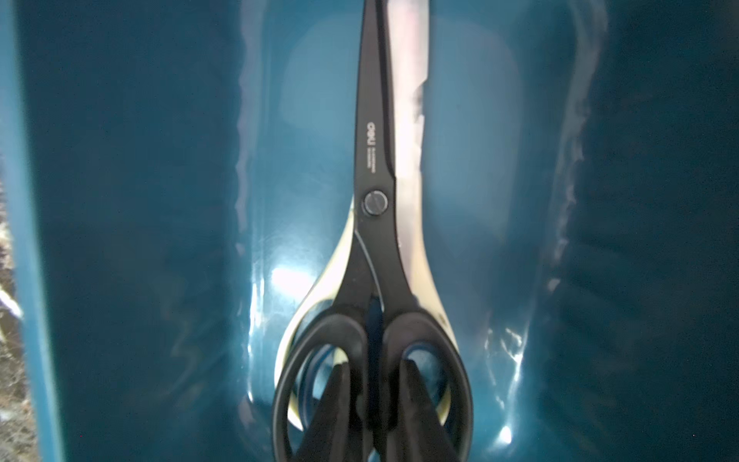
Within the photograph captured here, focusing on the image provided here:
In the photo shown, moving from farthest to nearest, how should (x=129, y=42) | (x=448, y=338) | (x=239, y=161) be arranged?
(x=239, y=161), (x=448, y=338), (x=129, y=42)

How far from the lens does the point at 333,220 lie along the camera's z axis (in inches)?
4.61

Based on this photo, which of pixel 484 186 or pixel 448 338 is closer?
pixel 448 338

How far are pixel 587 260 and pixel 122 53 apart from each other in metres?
0.161

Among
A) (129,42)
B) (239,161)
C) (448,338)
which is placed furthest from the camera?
(239,161)

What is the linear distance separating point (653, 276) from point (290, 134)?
0.135m

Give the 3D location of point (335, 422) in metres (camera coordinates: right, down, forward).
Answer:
(-0.008, 0.049, 0.071)

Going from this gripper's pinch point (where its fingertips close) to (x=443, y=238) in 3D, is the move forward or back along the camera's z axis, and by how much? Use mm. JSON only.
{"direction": "forward", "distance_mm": 22}

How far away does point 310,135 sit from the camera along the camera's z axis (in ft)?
0.367

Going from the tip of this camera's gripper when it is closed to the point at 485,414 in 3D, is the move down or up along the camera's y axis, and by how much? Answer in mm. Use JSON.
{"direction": "down", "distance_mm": 35}

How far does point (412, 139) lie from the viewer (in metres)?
0.101

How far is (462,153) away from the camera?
0.111 metres

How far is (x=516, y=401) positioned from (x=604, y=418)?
4.0 cm

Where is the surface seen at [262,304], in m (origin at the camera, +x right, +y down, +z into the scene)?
(-0.049, 0.033, 0.124)

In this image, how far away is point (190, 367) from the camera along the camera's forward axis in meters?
0.098

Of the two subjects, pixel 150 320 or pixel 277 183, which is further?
pixel 277 183

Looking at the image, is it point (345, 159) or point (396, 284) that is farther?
point (345, 159)

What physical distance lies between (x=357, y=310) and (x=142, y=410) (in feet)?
0.234

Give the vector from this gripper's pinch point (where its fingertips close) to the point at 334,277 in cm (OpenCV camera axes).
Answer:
(-1.2, -3.5, 0.2)

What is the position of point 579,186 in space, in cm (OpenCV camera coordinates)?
(8.9, -1.7, 10.8)

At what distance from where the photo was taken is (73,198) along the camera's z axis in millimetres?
58

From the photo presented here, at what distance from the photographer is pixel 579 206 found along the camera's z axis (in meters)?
0.108

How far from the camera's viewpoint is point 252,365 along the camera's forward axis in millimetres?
130

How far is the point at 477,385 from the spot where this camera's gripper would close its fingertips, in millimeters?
66

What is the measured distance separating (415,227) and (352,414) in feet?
0.206

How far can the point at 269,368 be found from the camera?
12.9 centimetres

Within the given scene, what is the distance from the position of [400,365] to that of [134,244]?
8.6 cm
